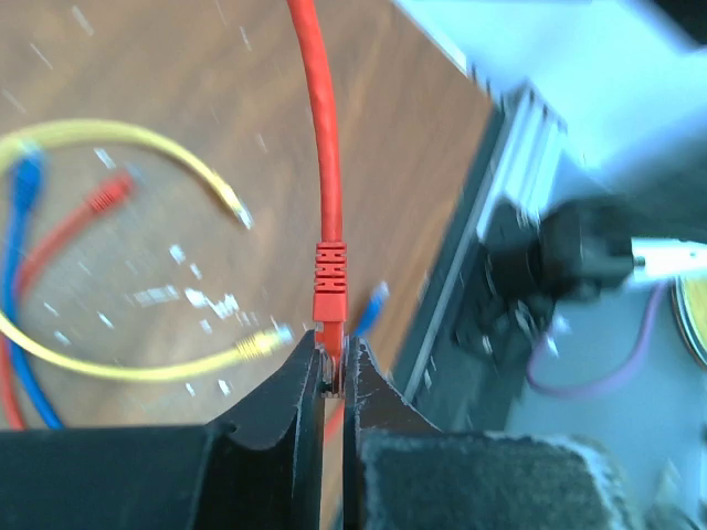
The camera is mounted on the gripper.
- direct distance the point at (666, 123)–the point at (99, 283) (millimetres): 682
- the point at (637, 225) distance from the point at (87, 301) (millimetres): 420
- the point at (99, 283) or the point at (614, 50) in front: point at (99, 283)
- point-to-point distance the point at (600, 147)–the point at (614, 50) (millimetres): 155
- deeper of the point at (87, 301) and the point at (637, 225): point at (637, 225)
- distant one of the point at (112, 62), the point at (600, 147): point at (600, 147)
